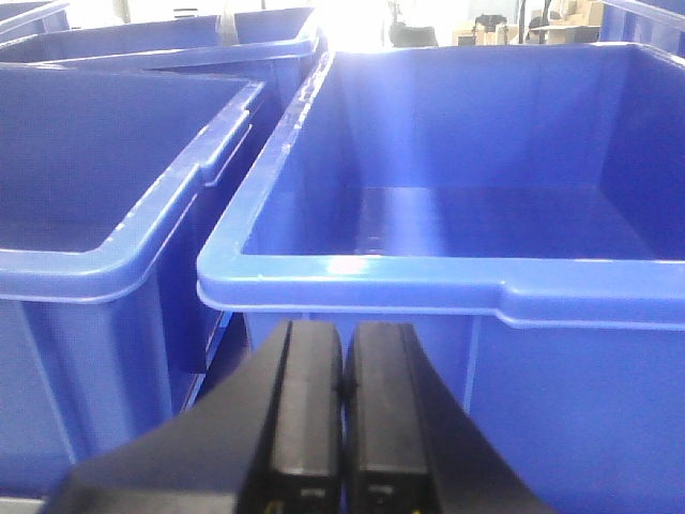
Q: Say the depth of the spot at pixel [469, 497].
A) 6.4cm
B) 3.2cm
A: A
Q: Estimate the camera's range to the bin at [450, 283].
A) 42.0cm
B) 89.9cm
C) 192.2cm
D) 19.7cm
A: D
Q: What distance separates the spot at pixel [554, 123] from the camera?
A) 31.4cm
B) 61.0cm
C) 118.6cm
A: B
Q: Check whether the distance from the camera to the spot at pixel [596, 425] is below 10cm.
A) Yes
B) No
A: B
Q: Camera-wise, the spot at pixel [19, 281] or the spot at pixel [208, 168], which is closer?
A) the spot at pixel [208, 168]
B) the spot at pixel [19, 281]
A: B
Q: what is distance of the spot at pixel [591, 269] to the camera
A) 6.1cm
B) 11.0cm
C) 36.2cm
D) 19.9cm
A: D
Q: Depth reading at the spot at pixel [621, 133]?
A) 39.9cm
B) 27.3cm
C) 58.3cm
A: C
